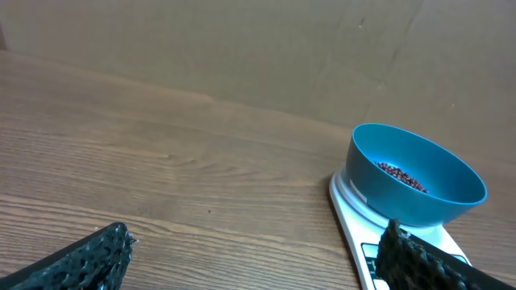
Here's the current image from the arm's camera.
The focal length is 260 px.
gripper has to go right for the scale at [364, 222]?

Yep

gripper has to go right for the bowl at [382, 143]?

Yep

Is the bowl still farther away than 7.4 in along the line the tool tip is pointing?

Yep

From the fingertips, how far forward (along the gripper axis) is the scale? [inches] Answer in a sentence.

In the pointing direction, the distance still to close between the jaws and the scale is 7.1 in.

